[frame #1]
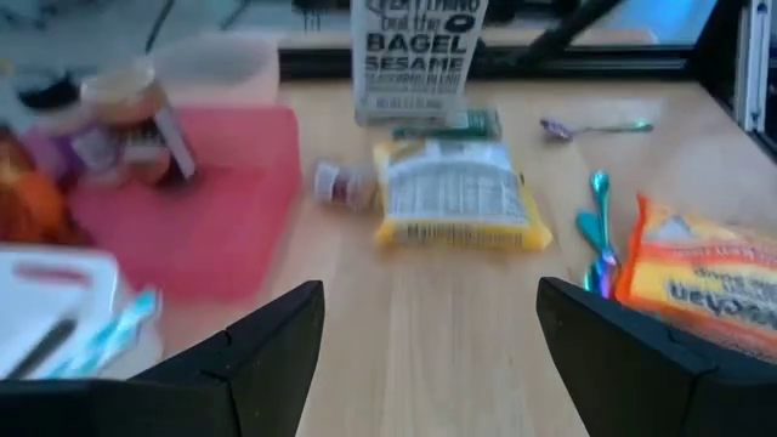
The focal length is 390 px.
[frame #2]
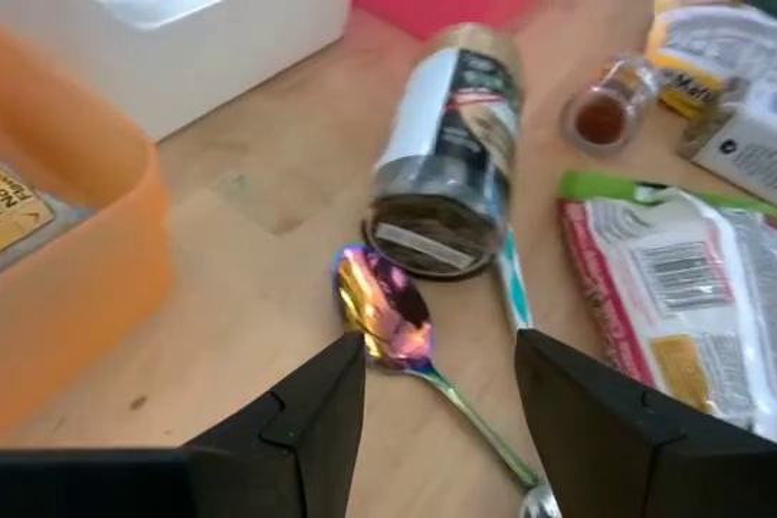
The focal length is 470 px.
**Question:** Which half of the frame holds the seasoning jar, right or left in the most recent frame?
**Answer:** Right.

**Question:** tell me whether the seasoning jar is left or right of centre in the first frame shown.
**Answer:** Left.

